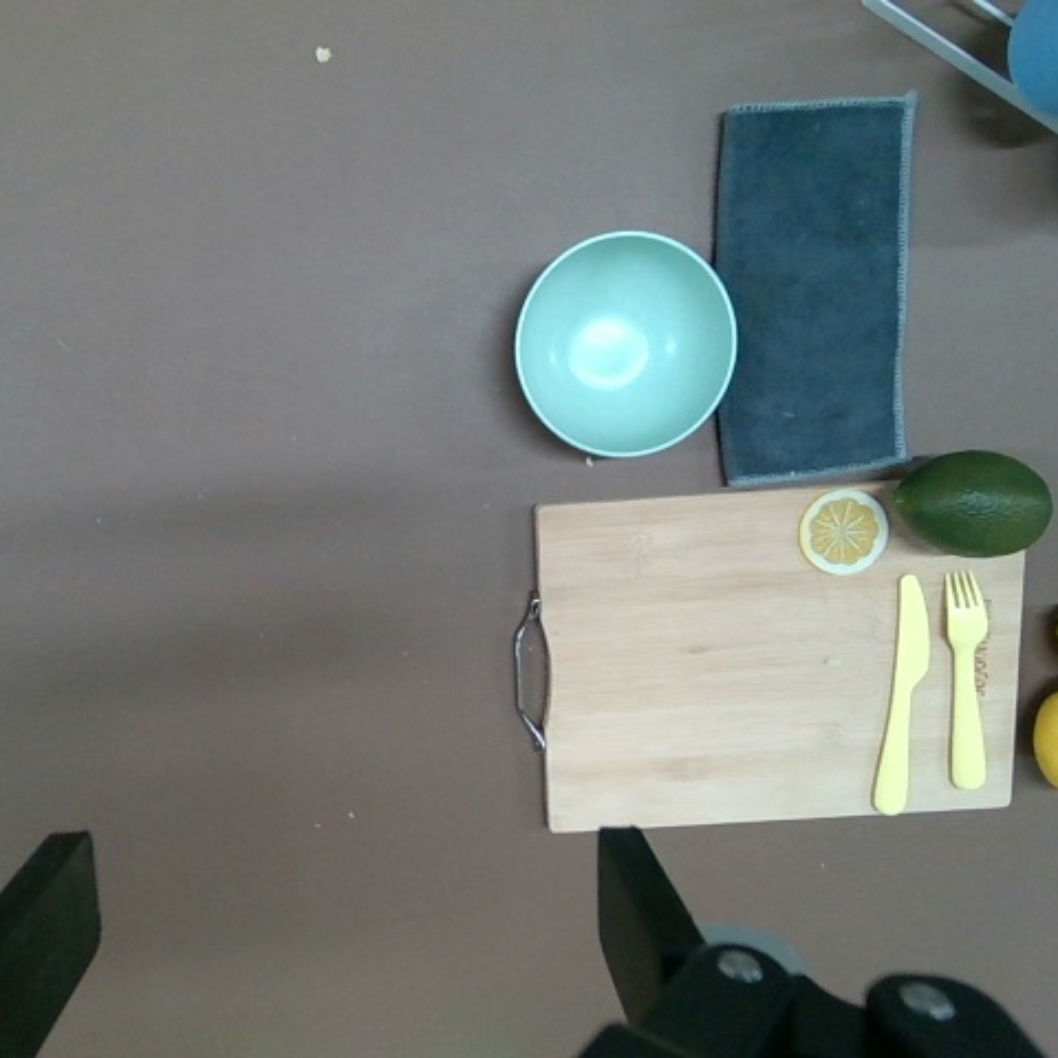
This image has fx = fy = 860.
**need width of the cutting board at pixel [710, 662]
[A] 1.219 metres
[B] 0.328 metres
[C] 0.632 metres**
[B]

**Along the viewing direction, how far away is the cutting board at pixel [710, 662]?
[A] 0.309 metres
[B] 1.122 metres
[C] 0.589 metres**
[C]

